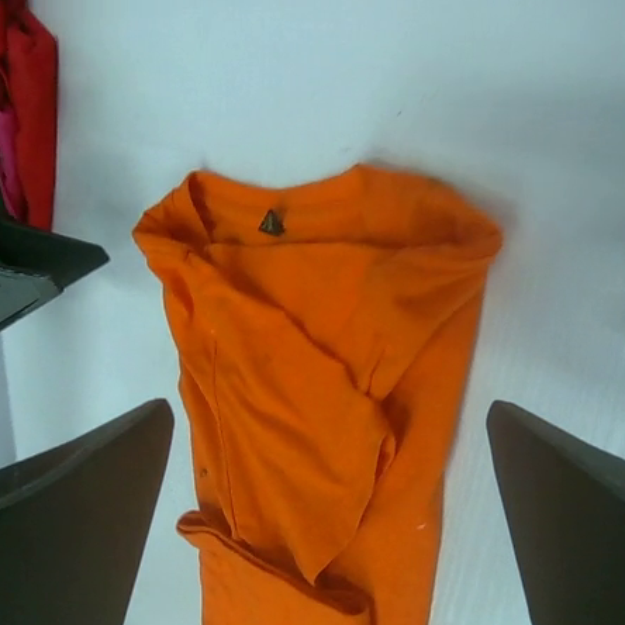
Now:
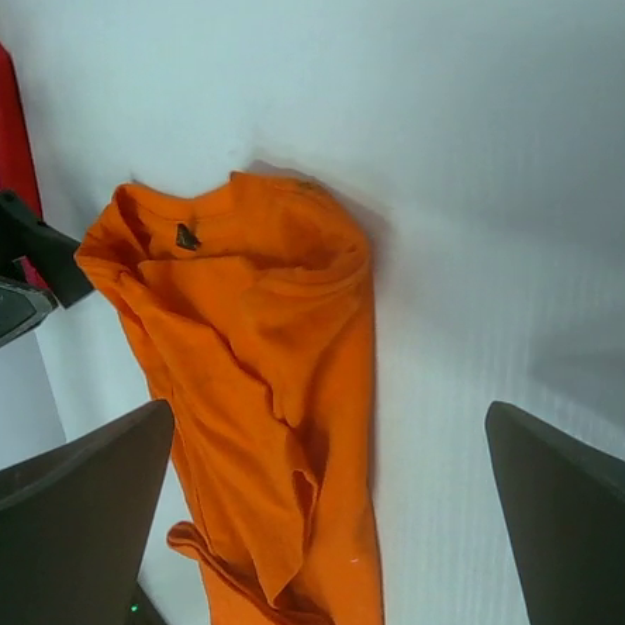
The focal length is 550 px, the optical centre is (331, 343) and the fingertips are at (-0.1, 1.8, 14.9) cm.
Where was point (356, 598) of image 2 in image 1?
[412, 568]
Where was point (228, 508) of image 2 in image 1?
[265, 490]
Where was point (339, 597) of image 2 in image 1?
[390, 570]
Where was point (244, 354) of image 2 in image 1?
[322, 334]
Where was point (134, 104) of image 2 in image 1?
[219, 98]
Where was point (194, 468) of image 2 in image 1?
[228, 452]
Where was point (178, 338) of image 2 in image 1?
[244, 318]
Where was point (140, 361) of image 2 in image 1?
[178, 344]
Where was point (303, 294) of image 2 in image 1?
[445, 267]
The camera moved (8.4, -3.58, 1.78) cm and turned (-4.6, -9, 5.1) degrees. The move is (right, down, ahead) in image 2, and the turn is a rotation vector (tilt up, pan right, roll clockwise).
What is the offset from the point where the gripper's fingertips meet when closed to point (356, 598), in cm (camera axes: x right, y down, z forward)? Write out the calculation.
Match in image 1: (412, 568)
Lens distortion: small
Corrected for the turn = (412, 568) rotated by (4.6, 9, -5.1) degrees = (518, 514)
Parallax in x = 518 - 356 = 162 px
Pixels from centre = 518 - 331 = 187 px
Depth = (focal length * move right - pixels from centre * move ahead) / parallax = (550 * 8.4 - 187 * 1.78) / 162 = (4620 - 332.86) / 162 = 4287.14 / 162 = 26.5 cm
Right of the camera = (x - centre x) * depth / focal length = (356 - 331) * 26.5 / 550 = 1.2 cm
Down from the camera = (y - centre y) * depth / focal length = (598 - 343) * 26.5 / 550 = 12.3 cm
From the fingertips = (right, down, depth) - fingertips = (1.2, 12.3, 26.5) - (-0.1, 1.8, 14.9) = (1.3, 10.5, 11.6) cm
Would the fingertips close on that exact spot? no
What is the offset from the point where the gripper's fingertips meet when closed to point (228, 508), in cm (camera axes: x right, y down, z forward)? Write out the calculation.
Match in image 1: (265, 490)
Lens distortion: small
Corrected for the turn = (265, 490) rotated by (4.6, 9, -5.1) degrees = (363, 444)
Parallax in x = 363 - 228 = 135 px
Pixels from centre = 363 - 331 = 32 px
Depth = (focal length * move right - pixels from centre * move ahead) / parallax = (550 * 8.4 - 32 * 1.78) / 135 = (4620 - 56.96) / 135 = 4563.04 / 135 = 33.8 cm
Right of the camera = (x - centre x) * depth / focal length = (228 - 331) * 33.8 / 550 = -6.3 cm
Down from the camera = (y - centre y) * depth / focal length = (508 - 343) * 33.8 / 550 = 10.1 cm
From the fingertips = (right, down, depth) - fingertips = (-6.3, 10.1, 33.8) - (-0.1, 1.8, 14.9) = (-6.2, 8.3, 18.9) cm
Would the fingertips close on that exact spot? no
